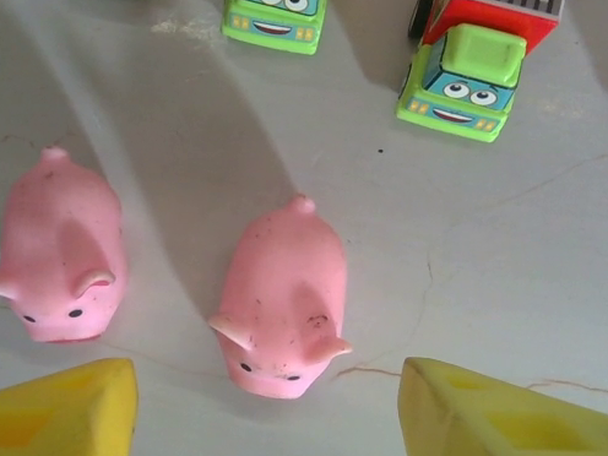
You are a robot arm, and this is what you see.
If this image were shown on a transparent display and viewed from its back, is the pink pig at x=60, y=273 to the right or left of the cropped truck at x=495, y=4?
right
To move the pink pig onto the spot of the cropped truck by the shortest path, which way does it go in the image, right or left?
right
